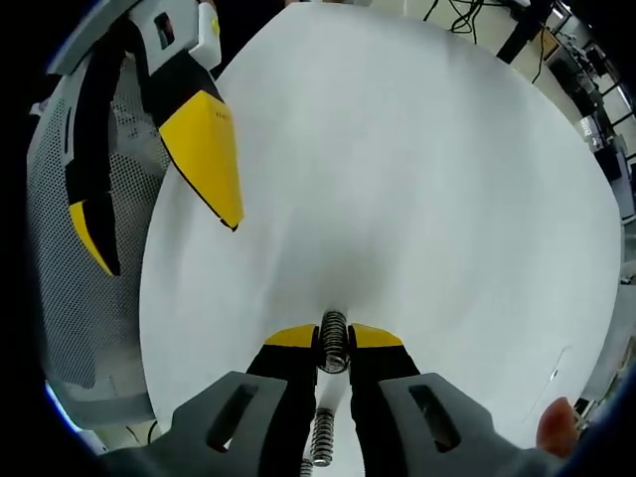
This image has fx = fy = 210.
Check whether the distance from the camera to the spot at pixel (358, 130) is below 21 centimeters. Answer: yep
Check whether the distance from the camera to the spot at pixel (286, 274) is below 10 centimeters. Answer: nope
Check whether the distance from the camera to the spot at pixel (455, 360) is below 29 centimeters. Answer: yep
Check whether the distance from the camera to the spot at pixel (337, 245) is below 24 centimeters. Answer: yep
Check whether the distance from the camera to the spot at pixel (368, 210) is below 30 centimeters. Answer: yep
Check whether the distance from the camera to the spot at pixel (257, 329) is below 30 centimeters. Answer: yep
